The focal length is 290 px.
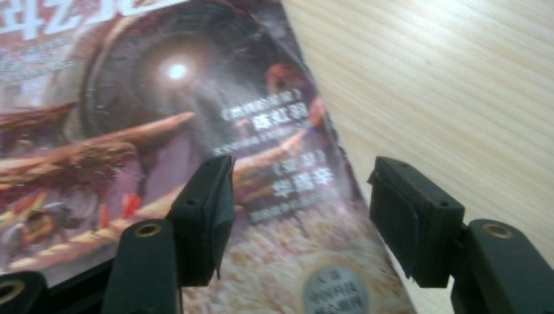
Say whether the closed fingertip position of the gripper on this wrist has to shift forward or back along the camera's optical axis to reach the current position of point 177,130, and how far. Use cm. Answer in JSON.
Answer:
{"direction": "forward", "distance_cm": 2.2}

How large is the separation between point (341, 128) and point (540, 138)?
9.6 cm

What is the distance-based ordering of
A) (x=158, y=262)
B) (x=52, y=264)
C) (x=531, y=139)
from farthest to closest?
(x=531, y=139), (x=52, y=264), (x=158, y=262)

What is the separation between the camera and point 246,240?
0.398ft

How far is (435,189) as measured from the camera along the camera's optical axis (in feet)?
0.247

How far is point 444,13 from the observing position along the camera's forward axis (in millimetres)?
167

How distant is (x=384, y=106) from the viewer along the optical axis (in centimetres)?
14.5

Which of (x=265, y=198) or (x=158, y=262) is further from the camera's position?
(x=265, y=198)

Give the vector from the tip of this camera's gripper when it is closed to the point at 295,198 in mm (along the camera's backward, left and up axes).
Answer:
(-14, 0, -12)

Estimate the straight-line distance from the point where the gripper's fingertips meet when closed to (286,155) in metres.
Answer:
0.021

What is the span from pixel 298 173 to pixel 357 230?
3.6cm

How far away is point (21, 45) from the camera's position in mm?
160

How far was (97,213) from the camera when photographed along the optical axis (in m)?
0.122

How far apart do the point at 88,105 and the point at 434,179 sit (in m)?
0.172

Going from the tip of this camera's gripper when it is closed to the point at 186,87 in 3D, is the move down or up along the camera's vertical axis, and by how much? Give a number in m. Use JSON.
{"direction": "up", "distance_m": 0.042}

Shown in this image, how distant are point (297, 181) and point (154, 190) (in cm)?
6.3

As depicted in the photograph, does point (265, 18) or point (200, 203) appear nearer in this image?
point (200, 203)

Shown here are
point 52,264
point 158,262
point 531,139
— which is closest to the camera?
point 158,262

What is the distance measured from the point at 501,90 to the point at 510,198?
0.190 feet

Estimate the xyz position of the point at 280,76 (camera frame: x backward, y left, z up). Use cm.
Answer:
(-14.4, -0.2, 4.1)

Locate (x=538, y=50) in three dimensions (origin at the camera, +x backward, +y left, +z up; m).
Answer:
(-0.156, -0.145, 0.059)

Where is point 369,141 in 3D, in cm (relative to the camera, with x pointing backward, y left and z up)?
(-13.8, -4.5, 0.7)

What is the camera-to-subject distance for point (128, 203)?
0.403 ft

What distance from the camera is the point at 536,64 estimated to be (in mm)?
153

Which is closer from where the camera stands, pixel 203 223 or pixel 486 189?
pixel 203 223

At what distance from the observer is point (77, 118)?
0.455 ft

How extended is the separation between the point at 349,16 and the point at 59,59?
16.5 cm
